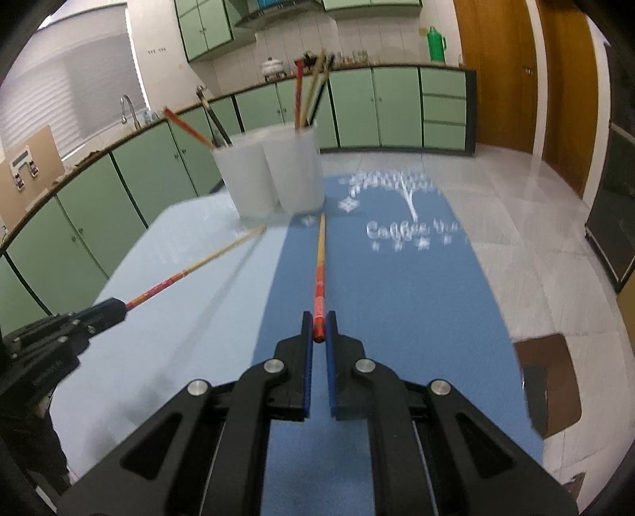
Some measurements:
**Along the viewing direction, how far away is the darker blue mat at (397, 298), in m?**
0.214 m

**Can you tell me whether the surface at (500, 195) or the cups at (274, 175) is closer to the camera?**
the cups at (274, 175)

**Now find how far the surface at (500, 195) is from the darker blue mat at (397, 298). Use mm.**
1517 mm

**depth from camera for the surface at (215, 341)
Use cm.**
21.3 cm

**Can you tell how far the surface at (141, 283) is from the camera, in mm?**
303 mm

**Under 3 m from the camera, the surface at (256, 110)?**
yes

